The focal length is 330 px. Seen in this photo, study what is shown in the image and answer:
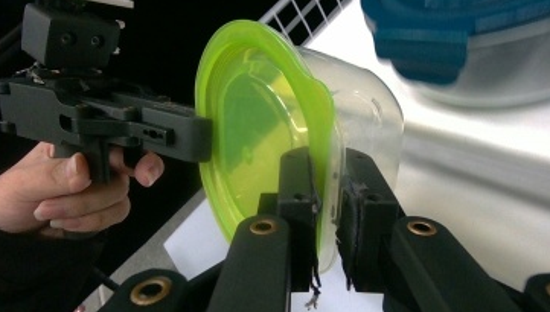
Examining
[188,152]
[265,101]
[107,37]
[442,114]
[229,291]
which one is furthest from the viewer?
[442,114]

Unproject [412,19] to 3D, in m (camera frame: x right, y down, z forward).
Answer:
(0.066, -0.066, 0.157)

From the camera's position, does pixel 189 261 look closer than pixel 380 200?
No

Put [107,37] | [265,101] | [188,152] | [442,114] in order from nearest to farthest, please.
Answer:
[265,101] < [188,152] < [107,37] < [442,114]

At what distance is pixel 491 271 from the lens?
290mm

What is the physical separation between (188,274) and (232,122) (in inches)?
16.39

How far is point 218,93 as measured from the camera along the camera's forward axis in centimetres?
16.9

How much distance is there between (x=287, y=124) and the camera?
0.122 metres

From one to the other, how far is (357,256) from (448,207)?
0.320 m

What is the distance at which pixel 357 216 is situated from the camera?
0.079 m

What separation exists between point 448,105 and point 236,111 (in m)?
0.375

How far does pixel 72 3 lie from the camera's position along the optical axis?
0.211 metres

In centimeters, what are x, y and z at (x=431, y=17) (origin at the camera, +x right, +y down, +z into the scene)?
(7.3, -6.4, 15.0)

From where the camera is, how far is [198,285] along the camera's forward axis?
62mm

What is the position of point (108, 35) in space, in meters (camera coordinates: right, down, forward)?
(-0.111, -0.081, 0.228)

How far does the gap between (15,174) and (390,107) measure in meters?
0.239

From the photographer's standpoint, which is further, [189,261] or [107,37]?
[189,261]

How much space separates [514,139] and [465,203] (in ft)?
0.314

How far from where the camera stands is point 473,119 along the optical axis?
40.2 cm

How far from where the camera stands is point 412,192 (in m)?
0.383

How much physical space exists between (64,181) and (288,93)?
16.2 cm

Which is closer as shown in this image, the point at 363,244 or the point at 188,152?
the point at 363,244

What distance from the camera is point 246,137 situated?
0.522ft
